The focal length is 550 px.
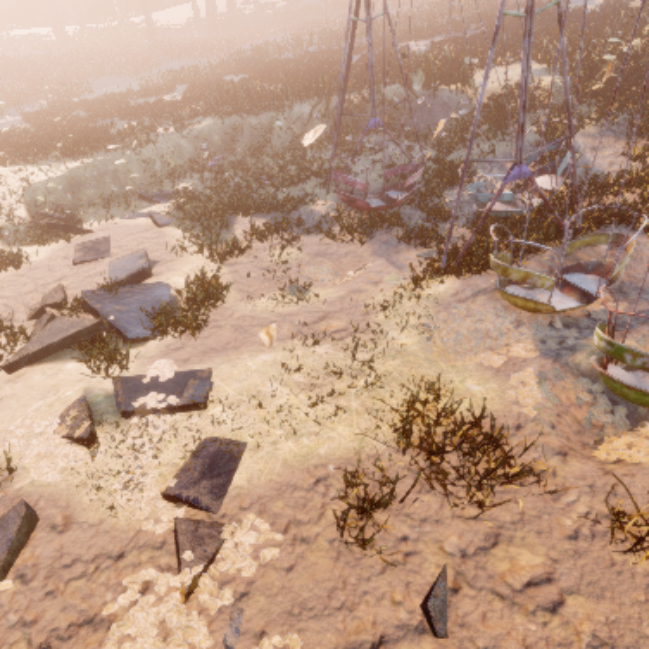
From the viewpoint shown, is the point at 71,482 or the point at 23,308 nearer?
the point at 71,482

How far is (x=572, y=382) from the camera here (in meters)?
8.15

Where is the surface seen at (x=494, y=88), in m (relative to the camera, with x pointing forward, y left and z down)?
(20.36, -5.84, -8.30)

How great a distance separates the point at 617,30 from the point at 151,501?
95.0 feet

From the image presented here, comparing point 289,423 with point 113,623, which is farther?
point 289,423

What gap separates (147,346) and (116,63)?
4687 cm

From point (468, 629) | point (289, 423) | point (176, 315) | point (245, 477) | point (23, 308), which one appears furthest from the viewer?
point (23, 308)

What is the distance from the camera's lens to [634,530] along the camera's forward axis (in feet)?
18.5

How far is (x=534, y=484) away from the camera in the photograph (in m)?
6.43

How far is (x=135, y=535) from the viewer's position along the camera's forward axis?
20.2ft

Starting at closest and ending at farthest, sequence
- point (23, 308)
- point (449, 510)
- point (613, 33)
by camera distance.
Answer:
1. point (449, 510)
2. point (23, 308)
3. point (613, 33)

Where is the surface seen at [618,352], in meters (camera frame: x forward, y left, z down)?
(6.60, -3.22, 0.32)

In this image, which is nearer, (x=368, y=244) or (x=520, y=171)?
(x=520, y=171)

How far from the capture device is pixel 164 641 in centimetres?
511

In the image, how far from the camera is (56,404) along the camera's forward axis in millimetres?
8449

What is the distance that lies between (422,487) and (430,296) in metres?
4.46

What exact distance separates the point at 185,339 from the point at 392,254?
16.3ft

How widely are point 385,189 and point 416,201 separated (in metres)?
0.89

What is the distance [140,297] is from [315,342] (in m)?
4.21

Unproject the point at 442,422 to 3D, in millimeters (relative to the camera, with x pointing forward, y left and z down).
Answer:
(7193, -1440, 1232)

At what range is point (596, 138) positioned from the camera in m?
17.1

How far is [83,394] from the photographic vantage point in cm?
862

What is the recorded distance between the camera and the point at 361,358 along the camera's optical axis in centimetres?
877
